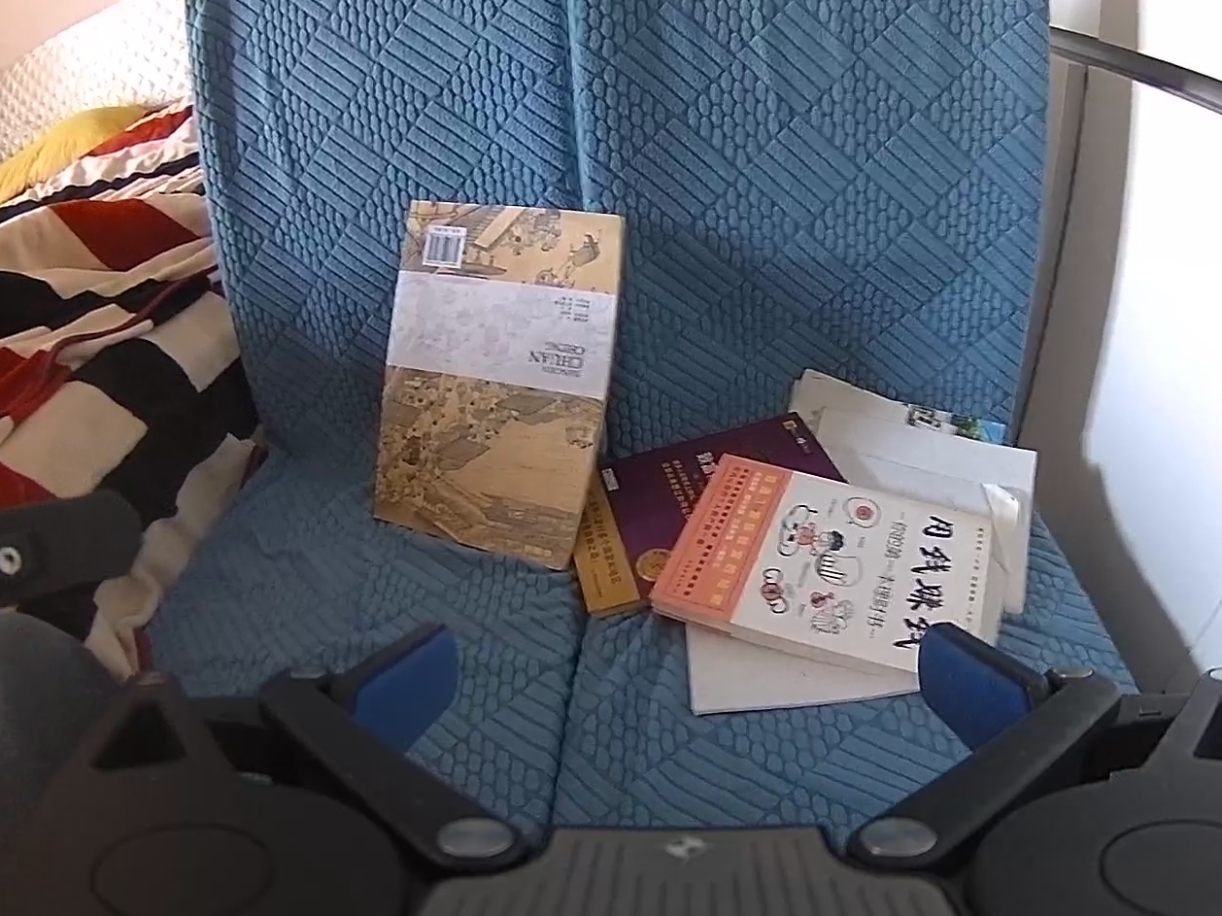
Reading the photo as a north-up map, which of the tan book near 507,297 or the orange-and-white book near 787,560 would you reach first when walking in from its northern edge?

the tan book

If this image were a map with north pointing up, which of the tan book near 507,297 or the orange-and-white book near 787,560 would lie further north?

the tan book

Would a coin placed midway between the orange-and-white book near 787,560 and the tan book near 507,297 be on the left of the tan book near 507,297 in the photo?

no

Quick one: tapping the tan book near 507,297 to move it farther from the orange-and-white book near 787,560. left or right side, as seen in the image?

right

